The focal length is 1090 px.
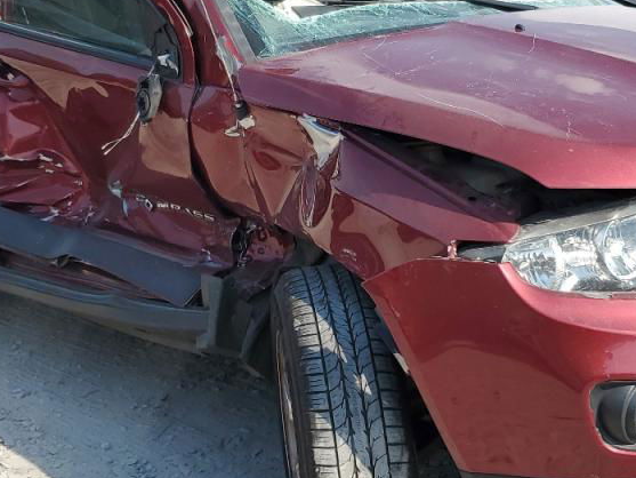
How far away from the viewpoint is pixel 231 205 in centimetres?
296

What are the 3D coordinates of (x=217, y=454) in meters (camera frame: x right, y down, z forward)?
(-0.30, 0.65, 3.37)

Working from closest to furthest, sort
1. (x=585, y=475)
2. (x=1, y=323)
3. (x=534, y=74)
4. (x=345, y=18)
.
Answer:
(x=585, y=475) < (x=534, y=74) < (x=345, y=18) < (x=1, y=323)

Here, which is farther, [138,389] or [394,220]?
[138,389]

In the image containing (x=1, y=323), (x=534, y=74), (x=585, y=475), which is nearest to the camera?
(x=585, y=475)

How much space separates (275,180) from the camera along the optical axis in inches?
106

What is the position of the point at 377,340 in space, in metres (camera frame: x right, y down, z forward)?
(0.13, 0.22, 2.40)

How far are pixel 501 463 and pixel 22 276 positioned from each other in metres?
2.06

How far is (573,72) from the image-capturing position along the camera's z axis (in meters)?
2.46

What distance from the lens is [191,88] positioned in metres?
2.93

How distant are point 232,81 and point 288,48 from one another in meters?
0.18

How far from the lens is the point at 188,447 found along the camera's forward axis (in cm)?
342

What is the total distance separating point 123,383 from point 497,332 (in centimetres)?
214

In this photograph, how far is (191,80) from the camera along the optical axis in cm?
293

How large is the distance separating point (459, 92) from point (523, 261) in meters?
0.47

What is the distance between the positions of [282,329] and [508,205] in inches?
26.7

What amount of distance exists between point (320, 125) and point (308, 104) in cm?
6

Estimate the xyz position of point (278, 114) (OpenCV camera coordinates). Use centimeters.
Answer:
(-10, -30, 264)

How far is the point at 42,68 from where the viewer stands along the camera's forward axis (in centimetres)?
349

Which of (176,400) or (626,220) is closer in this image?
(626,220)

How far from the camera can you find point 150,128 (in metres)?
3.12

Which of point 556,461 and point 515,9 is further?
point 515,9

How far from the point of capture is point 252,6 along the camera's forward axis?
298 cm
